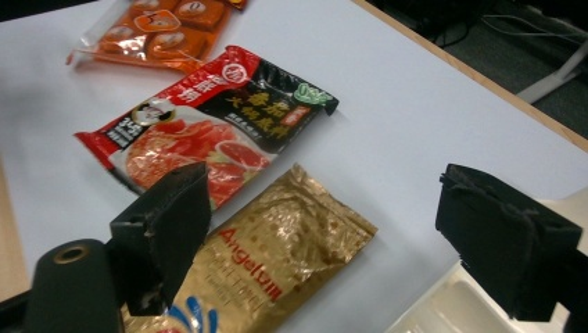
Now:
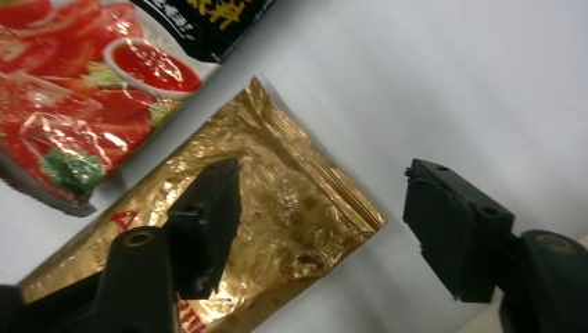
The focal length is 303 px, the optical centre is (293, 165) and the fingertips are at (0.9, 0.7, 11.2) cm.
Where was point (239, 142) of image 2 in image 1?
[291, 193]
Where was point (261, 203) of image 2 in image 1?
[307, 225]
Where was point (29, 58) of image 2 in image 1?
[178, 147]
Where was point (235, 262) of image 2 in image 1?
[296, 255]
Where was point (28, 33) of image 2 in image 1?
[176, 136]
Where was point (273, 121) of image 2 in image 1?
[308, 184]
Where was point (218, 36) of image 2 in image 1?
[276, 141]
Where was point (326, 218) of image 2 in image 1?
[343, 232]
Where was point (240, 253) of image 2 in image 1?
[298, 250]
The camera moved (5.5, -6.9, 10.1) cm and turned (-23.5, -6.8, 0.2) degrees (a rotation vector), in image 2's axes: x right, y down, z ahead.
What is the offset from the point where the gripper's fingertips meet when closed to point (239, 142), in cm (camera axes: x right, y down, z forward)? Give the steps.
Match in image 1: (291, 193)
Lens distortion: small
Without the rotation = (291, 193) rotated by (23.5, 6.8, -0.2) degrees = (328, 65)
Shift in x = 328 - 239 = 89 px
Pixels from centre = 328 - 293 = 35 px
Depth = (focal length × move right - pixels from centre × move ahead) / shift = (303 × 5.5 - 35 × 10.1) / 89 = (1666.5 - 353.5) / 89 = 1313 / 89 = 14.8 cm
Right of the camera = (x - centre x) × depth / focal length = (239 - 293) × 14.8 / 303 = -2.6 cm
Down from the camera = (y - centre y) × depth / focal length = (142 - 165) × 14.8 / 303 = -1.1 cm
Offset = (right, down, depth) - fingertips = (-2.6, -1.1, 14.8) - (0.9, 0.7, 11.2) = (-3.5, -1.8, 3.6) cm
Between the fingers? no
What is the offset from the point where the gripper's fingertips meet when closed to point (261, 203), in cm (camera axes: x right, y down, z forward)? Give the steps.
Match in image 1: (307, 225)
Lens distortion: small
Without the rotation = (307, 225) rotated by (23.5, 6.8, -0.2) degrees = (344, 99)
Shift in y = 99 - 203 = -104 px
Pixels from centre = 99 - 165 = -66 px
Depth = (focal length × move down - pixels from centre × move ahead) / shift = (303 × (-6.9) - (-66) × 10.1) / (-104) = (-2090.7 - (-666.6)) / (-104) = -1424.1 / (-104) = 13.7 cm
Right of the camera = (x - centre x) × depth / focal length = (261 - 293) × 13.7 / 303 = -1.4 cm
Down from the camera = (y - centre y) × depth / focal length = (203 - 165) × 13.7 / 303 = 1.7 cm
Offset = (right, down, depth) - fingertips = (-1.4, 1.7, 13.7) - (0.9, 0.7, 11.2) = (-2.3, 1.0, 2.5) cm
Between the fingers? no
